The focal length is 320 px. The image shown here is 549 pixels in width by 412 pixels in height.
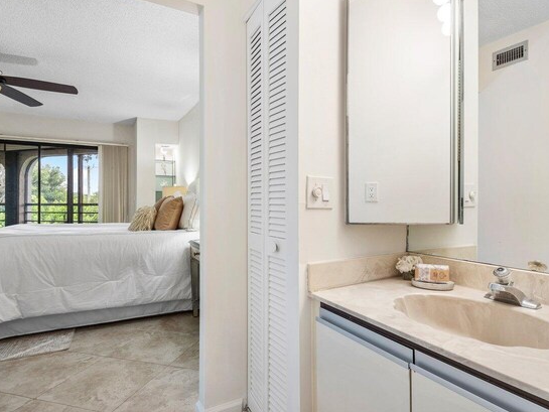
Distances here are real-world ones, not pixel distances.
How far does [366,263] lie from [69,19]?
2960 mm

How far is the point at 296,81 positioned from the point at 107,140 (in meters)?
5.69

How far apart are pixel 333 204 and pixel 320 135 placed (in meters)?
0.28

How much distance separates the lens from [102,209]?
5852 millimetres

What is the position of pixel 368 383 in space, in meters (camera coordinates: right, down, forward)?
(0.27, 0.51, 0.93)

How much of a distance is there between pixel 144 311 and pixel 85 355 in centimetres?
76

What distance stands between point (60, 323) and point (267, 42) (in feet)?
9.63

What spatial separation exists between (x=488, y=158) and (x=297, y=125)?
0.75 meters

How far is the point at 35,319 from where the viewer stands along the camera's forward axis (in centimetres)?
279

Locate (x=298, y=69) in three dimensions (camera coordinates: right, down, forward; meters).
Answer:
(0.09, -0.51, 1.22)

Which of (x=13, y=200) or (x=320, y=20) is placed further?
(x=13, y=200)

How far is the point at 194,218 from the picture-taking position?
11.5ft

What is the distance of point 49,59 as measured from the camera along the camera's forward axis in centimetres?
335

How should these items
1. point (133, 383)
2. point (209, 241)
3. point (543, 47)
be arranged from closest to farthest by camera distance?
point (543, 47)
point (209, 241)
point (133, 383)

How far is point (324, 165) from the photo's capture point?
1278mm

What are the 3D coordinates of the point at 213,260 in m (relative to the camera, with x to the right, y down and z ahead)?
(-0.31, 0.27, 1.63)

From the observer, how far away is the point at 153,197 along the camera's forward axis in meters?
5.63

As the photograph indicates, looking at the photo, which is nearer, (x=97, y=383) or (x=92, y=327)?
(x=97, y=383)

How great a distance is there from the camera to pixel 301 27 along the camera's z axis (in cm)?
122

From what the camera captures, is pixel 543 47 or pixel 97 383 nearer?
pixel 543 47

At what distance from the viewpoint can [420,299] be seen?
1.16 meters

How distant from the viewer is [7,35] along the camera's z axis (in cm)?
286

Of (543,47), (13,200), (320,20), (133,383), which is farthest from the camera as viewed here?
(13,200)
